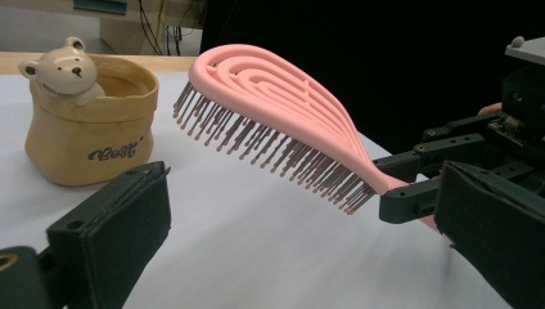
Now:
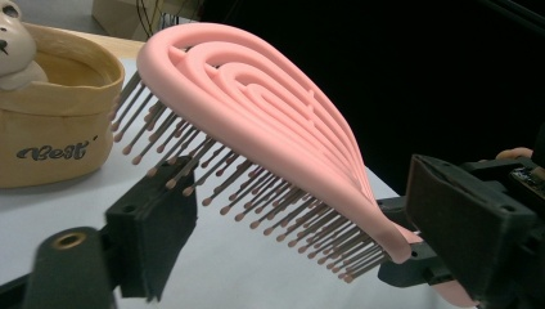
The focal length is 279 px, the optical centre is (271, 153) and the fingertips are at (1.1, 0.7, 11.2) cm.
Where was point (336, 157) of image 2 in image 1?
[329, 126]
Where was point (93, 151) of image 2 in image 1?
[140, 149]
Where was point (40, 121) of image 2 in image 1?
[103, 128]
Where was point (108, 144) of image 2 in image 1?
[150, 143]
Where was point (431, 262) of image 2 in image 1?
[417, 198]
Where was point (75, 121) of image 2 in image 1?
[126, 126]
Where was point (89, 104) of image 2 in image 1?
[136, 111]
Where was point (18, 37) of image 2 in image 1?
[86, 64]
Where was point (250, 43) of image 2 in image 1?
[257, 53]
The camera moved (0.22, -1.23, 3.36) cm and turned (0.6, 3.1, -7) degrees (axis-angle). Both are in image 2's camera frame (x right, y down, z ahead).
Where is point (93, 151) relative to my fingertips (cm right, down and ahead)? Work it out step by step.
Same point in image 1: (140, 149)
Lens distortion: small
With the camera's turn undone = (140, 149) rotated by (-0.6, -3.1, 7) degrees = (123, 135)
Disparity in x = 123 − 93 = 30 px
Pixels from centre = 123 − 271 = -148 px
Depth = (focal length × move right − pixels from centre × move ahead) / disparity = (279 × 0.22 − (-148) × 3.36) / 30 = (61.38 − (-497.28)) / 30 = 558.66 / 30 = 18.6 cm
Right of the camera = (x − centre x) × depth / focal length = (93 − 271) × 18.6 / 279 = -11.9 cm
Down from the camera = (y − centre y) × depth / focal length = (151 − 153) × 18.6 / 279 = -0.1 cm
Offset = (right, down, depth) − fingertips = (-11.9, -0.1, 18.6) − (1.1, 0.7, 11.2) = (-13.0, -0.8, 7.4) cm
Between the fingers? no
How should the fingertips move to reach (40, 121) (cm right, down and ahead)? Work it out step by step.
Same point in image 1: (103, 128)
Lens distortion: small
With the camera's turn undone = (103, 128) rotated by (-0.6, -3.1, 7) degrees = (86, 108)
Disparity in x = 86 − 40 = 46 px
Pixels from centre = 86 − 271 = -185 px
Depth = (focal length × move right − pixels from centre × move ahead) / disparity = (279 × 0.22 − (-185) × 3.36) / 46 = (61.38 − (-621.6)) / 46 = 682.98 / 46 = 14.8 cm
Right of the camera = (x − centre x) × depth / focal length = (40 − 271) × 14.8 / 279 = -12.3 cm
Down from the camera = (y − centre y) × depth / focal length = (121 − 153) × 14.8 / 279 = -1.7 cm
Offset = (right, down, depth) − fingertips = (-12.3, -1.7, 14.8) − (1.1, 0.7, 11.2) = (-13.4, -2.4, 3.6) cm
Between the fingers? no
